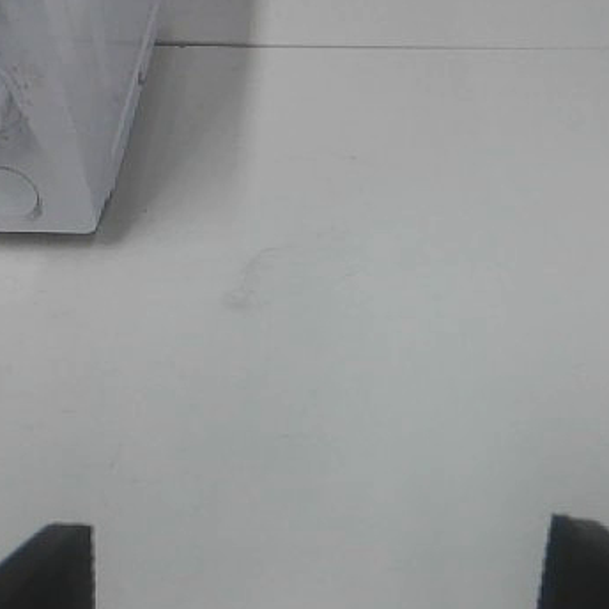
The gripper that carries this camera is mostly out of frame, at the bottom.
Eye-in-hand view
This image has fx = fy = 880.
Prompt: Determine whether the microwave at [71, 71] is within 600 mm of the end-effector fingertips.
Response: Yes.

